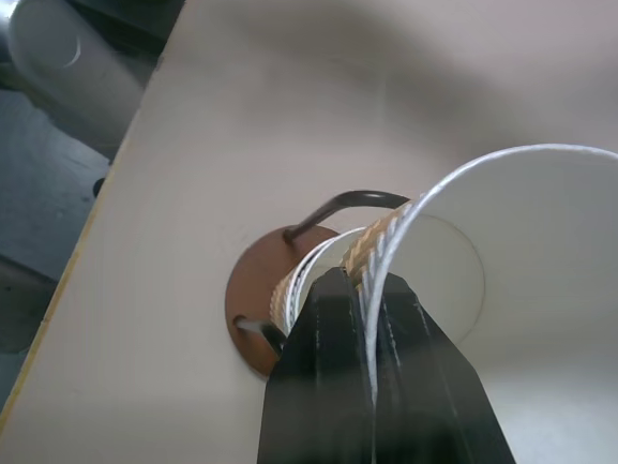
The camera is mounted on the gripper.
### How far back from the lens is the point at (245, 190)?
That's 28.5 cm.

### How far back from the lens is the point at (319, 317)?
That's 7.0 cm.

### How far back from the lens is the point at (236, 158)?
That's 28.7 cm.

### How far back from the lens is the point at (396, 54)?
That's 33.4 cm.

### How far back from the lens is the point at (480, 41)?
That's 35.9 cm.

### How far back from the lens is the point at (514, 104)?
That's 35.7 cm.

### How far away does the point at (196, 324) sit from the point where this was shot?
About 26.2 cm.

